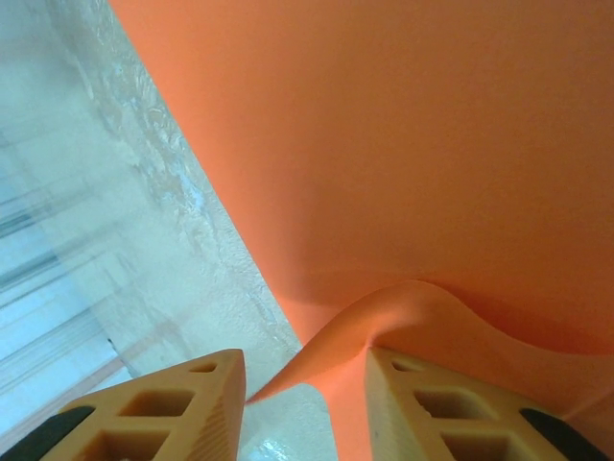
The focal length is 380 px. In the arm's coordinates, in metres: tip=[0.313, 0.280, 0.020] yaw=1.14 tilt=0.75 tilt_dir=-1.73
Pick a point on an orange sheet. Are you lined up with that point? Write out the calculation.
Orange sheet: at (387, 143)
Going straight down, the gripper lands at: (307, 364)
Offset right in the image ≈ 0.009 m
Offset up in the image ≈ 0.058 m
Image right, in the arm's axes = (cos(yaw), sin(yaw)) = (cos(1.14), sin(1.14)) = (0.418, 0.909)
Image up, in the arm's axes = (-sin(yaw), cos(yaw)) = (-0.909, 0.418)
Move = offset right * image right + offset up * image up = 0.009 * (0.418, 0.909) + 0.058 * (-0.909, 0.418) = (-0.049, 0.032) m
Target = tip + move = (0.313, 0.280) + (-0.049, 0.032) = (0.264, 0.312) m
Distance to move = sqrt((-0.049)^2 + 0.032^2) = 0.059 m
Lined up (within 0.02 m)? 0.059 >= 0.02, so no
